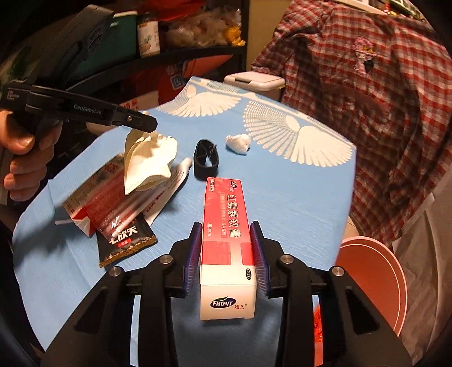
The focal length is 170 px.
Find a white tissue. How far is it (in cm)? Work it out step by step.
Pixel: (239, 143)
Endpoints: (226, 143), (250, 143)
Size in pixels = 250 - 226 = 24 px
Real size ≈ 4.1 cm
Depth = focal length · real size / size in pixels = 170 · 4.1 / 24 = 29.0 cm
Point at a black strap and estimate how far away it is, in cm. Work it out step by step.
Pixel: (206, 148)
Endpoints: (193, 159), (218, 159)
Size in pixels = 218 - 193 = 25 px
Real size ≈ 3.5 cm
Depth = focal length · real size / size in pixels = 170 · 3.5 / 25 = 23.8 cm
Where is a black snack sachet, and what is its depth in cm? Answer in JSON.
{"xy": [138, 236], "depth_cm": 16.1}
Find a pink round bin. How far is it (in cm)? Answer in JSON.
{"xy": [366, 259], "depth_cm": 22.4}
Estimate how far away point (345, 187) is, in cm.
23.0
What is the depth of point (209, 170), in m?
0.229
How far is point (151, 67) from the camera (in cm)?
37.5
